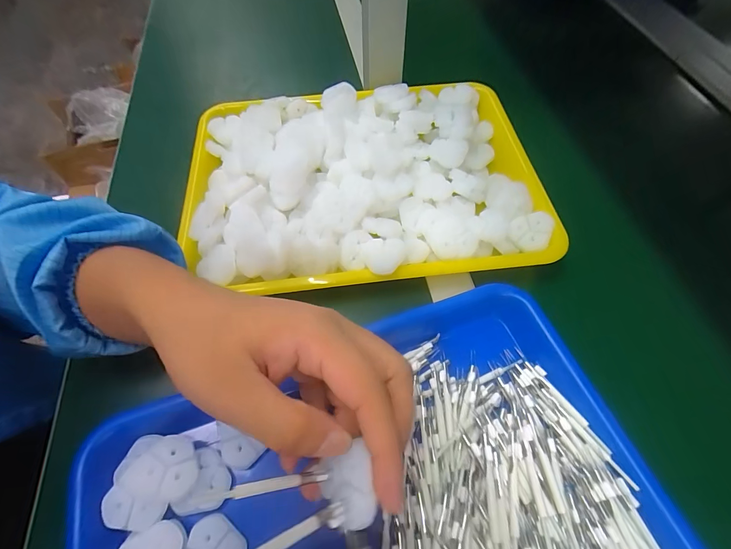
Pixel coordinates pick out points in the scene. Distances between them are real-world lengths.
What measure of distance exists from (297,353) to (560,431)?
18.5cm

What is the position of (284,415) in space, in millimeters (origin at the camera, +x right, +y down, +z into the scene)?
(-35, 61, 150)

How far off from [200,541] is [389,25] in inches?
19.73

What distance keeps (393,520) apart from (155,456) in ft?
0.503

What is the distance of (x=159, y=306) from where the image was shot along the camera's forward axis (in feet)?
0.594

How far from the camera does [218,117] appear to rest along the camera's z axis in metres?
0.369

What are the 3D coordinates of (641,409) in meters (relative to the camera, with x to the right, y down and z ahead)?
(0.807, 0.395, 1.011)

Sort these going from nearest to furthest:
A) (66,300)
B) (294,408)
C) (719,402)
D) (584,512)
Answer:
(294,408)
(584,512)
(66,300)
(719,402)

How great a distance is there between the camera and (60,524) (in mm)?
234

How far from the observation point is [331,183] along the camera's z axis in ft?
1.048

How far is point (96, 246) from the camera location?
22.4 cm

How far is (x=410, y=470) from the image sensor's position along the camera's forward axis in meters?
0.223

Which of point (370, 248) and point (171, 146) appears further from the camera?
point (171, 146)

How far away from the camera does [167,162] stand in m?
0.652

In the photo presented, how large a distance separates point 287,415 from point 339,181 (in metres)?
0.214

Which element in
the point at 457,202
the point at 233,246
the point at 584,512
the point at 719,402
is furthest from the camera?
the point at 719,402

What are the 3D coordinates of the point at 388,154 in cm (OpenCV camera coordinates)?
(2.1, -11.0, 31.7)

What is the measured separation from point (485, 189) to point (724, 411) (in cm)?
108.6

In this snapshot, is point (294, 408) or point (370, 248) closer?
point (294, 408)

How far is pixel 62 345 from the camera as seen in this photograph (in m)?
0.217

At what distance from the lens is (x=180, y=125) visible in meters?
0.600

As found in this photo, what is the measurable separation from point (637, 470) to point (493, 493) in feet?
0.334

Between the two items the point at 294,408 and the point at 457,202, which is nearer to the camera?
the point at 294,408
